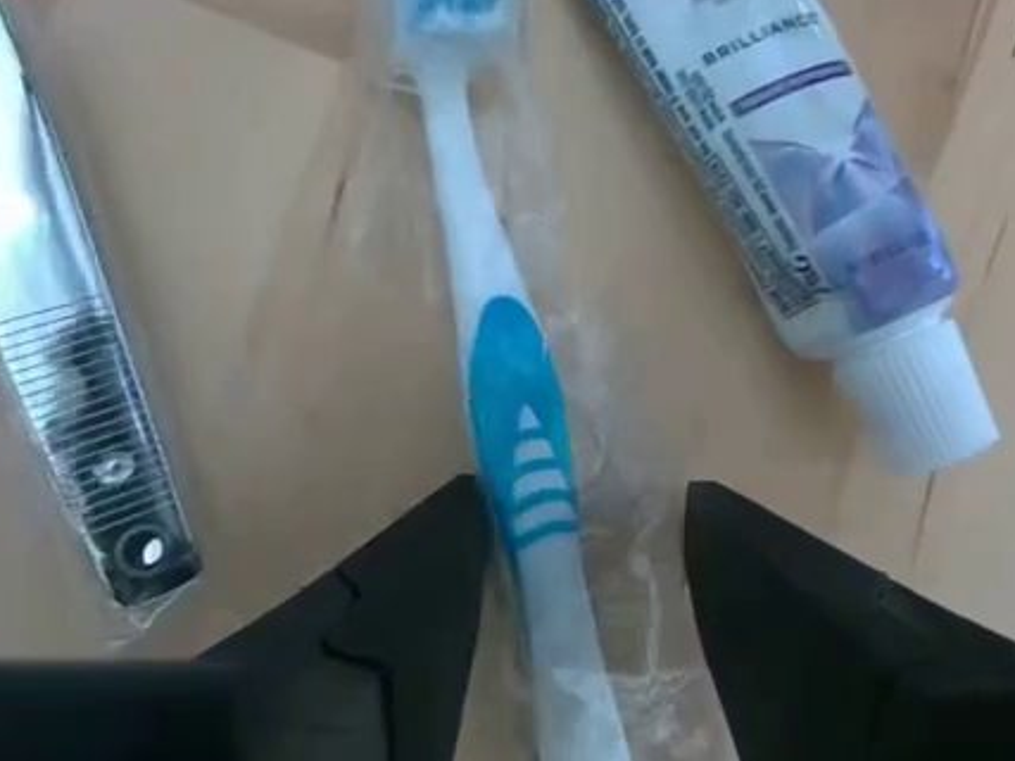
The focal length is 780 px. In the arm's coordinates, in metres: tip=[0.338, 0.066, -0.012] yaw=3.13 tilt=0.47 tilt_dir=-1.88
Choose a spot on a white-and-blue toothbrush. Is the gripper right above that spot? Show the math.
White-and-blue toothbrush: pixel (502, 395)
Going straight down, the gripper lands at: (598, 506)
Offset right in the image ≈ -0.015 m
Offset up in the image ≈ 0.015 m
Image right, in the arm's axes = (cos(yaw), sin(yaw)) = (cos(3.13), sin(3.13)) = (-1.000, 0.012)
Image up, in the arm's axes = (-sin(yaw), cos(yaw)) = (-0.012, -1.000)
Move = offset right × image right + offset up × image up = -0.015 × (-1.000, 0.012) + 0.015 × (-0.012, -1.000) = (0.015, -0.015) m
New position = tip + move = (0.338, 0.066) + (0.015, -0.015) = (0.353, 0.051) m
Distance to move = √(0.015² + (-0.015)²) = 0.021 m
Lined up (within 0.02 m)? 0.021 ≥ 0.02, so no
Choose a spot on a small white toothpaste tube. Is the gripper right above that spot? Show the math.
Small white toothpaste tube: pixel (795, 158)
Going straight down, the gripper lands at: (598, 506)
Offset right in the image ≈ 0.021 m
Offset up in the image ≈ 0.045 m
Image right, in the arm's axes = (cos(yaw), sin(yaw)) = (cos(3.13), sin(3.13)) = (-1.000, 0.012)
Image up, in the arm's axes = (-sin(yaw), cos(yaw)) = (-0.012, -1.000)
Move = offset right × image right + offset up × image up = 0.021 × (-1.000, 0.012) + 0.045 × (-0.012, -1.000) = (-0.022, -0.045) m
New position = tip + move = (0.338, 0.066) + (-0.022, -0.045) = (0.316, 0.021) m
Distance to move = √((-0.022)² + (-0.045)²) = 0.050 m
Lined up (within 0.02 m)? 0.050 ≥ 0.02, so no
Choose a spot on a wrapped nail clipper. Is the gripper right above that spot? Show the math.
Wrapped nail clipper: pixel (22, 300)
Going straight down, the gripper lands at: (598, 506)
Offset right in the image ≈ -0.072 m
Offset up in the image ≈ 0.025 m
Image right, in the arm's axes = (cos(yaw), sin(yaw)) = (cos(3.13), sin(3.13)) = (-1.000, 0.012)
Image up, in the arm's axes = (-sin(yaw), cos(yaw)) = (-0.012, -1.000)
Move = offset right × image right + offset up × image up = -0.072 × (-1.000, 0.012) + 0.025 × (-0.012, -1.000) = (0.072, -0.026) m
New position = tip + move = (0.338, 0.066) + (0.072, -0.026) = (0.410, 0.040) m
Distance to move = √(0.072² + (-0.026)²) = 0.077 m
Lined up (within 0.02 m)? 0.077 ≥ 0.02, so no
